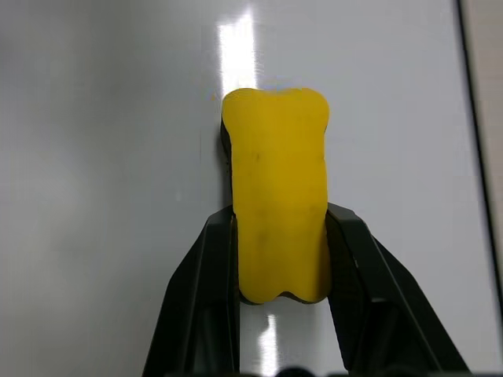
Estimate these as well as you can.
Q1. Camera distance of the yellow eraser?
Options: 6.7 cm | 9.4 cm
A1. 9.4 cm

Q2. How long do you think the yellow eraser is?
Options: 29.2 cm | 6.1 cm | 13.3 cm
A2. 6.1 cm

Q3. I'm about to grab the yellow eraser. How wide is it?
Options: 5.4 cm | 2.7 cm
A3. 2.7 cm

